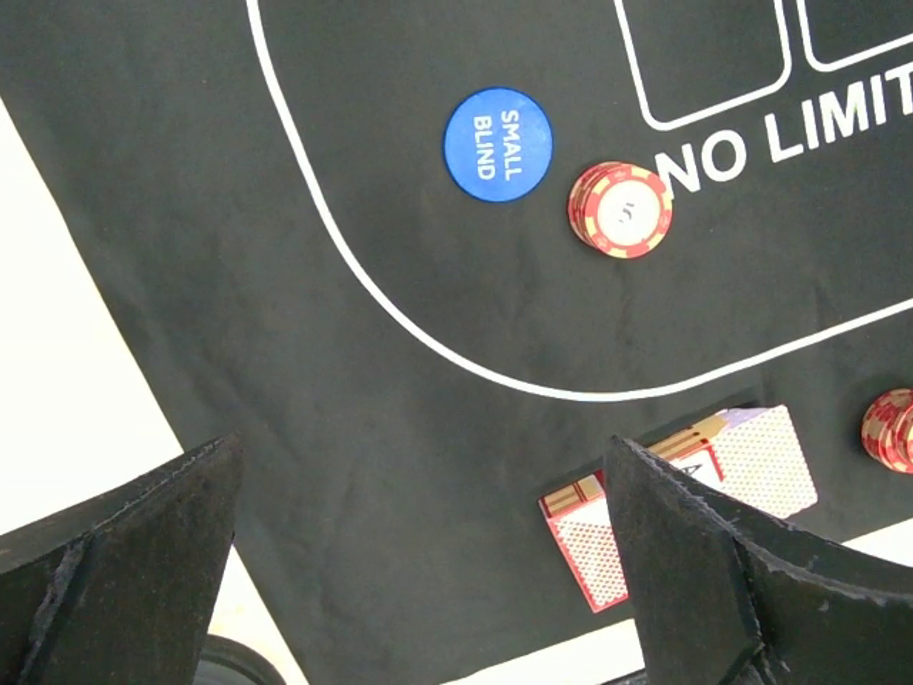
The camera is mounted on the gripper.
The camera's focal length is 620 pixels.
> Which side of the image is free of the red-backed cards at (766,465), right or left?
Left
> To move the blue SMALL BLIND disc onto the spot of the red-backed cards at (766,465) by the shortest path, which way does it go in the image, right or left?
Right
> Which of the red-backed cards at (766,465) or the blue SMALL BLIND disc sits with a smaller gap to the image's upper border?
The blue SMALL BLIND disc
